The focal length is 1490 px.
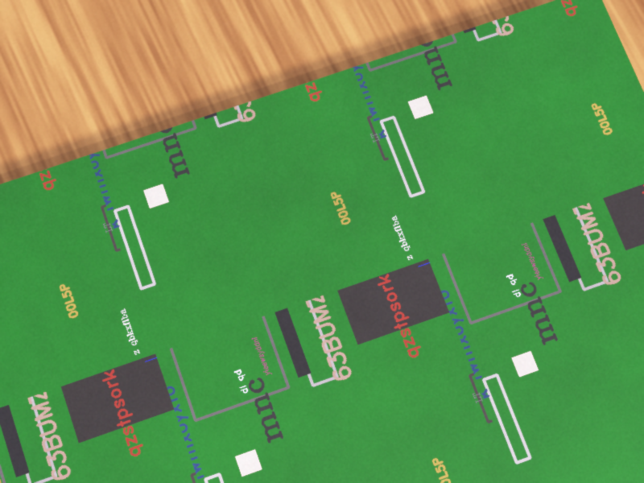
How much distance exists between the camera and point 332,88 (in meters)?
0.493

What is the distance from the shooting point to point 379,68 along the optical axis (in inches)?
19.48

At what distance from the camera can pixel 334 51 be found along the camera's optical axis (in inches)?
20.13

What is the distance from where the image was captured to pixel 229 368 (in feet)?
1.527

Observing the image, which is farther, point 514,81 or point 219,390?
point 514,81

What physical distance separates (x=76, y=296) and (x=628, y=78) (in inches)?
7.65

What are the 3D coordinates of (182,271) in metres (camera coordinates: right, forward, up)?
(-0.044, 0.474, -0.010)

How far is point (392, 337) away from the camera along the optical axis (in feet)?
1.538

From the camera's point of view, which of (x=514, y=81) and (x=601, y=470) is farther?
(x=514, y=81)

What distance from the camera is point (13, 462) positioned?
457 millimetres

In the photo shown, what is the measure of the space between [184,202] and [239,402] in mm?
68

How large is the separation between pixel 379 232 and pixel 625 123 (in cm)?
9.0

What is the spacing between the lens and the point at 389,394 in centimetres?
46.4

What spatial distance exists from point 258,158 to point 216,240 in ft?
0.100

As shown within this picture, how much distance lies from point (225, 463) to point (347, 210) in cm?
9.0

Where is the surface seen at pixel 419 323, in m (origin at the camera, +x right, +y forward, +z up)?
(0.031, 0.470, -0.026)

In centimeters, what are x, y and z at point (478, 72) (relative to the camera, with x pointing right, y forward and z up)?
(5.2, 49.5, 5.6)

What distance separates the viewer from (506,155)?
48.6cm

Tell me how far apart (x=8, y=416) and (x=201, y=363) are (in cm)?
6.2

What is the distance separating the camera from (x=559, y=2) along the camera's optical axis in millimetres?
502
